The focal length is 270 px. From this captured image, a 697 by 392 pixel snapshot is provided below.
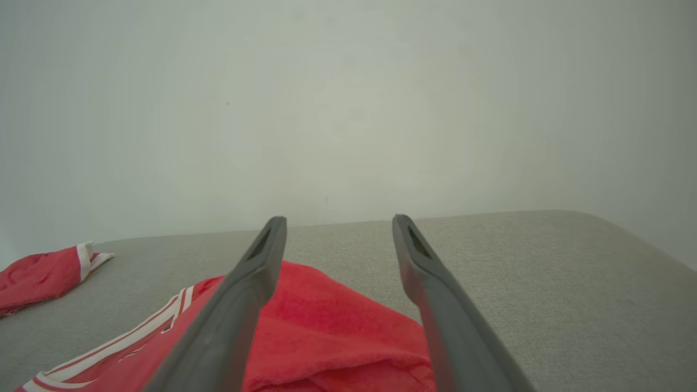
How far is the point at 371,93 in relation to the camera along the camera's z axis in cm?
55.5

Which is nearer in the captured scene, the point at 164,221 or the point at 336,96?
the point at 336,96

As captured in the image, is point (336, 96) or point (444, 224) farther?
point (336, 96)

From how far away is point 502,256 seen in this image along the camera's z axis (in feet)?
1.119

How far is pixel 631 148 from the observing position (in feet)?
1.735

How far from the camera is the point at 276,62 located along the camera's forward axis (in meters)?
0.554

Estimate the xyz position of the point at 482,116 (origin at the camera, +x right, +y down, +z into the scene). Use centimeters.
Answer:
(27.5, -20.5, 54.5)

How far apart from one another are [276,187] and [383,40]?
39.2 cm

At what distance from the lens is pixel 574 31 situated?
18.60 inches

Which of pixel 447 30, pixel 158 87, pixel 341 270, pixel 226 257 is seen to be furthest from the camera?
pixel 158 87

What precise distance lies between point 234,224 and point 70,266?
347 millimetres

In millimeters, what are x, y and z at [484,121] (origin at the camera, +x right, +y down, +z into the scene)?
(281, -197, 548)

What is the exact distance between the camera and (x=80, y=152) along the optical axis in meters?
0.688

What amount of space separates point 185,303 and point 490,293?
0.346 m

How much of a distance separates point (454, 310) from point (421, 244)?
0.029 meters

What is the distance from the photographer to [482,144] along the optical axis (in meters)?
0.565

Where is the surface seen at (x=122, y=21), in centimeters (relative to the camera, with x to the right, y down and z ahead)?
(-49.9, -43.0, 56.0)

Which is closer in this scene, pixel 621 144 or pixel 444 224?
pixel 444 224

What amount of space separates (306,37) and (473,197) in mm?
491

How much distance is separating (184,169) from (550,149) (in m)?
0.847

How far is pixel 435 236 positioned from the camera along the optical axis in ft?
1.336

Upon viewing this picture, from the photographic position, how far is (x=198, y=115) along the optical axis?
0.615 meters

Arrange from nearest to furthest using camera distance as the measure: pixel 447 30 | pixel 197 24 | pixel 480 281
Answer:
pixel 480 281, pixel 447 30, pixel 197 24
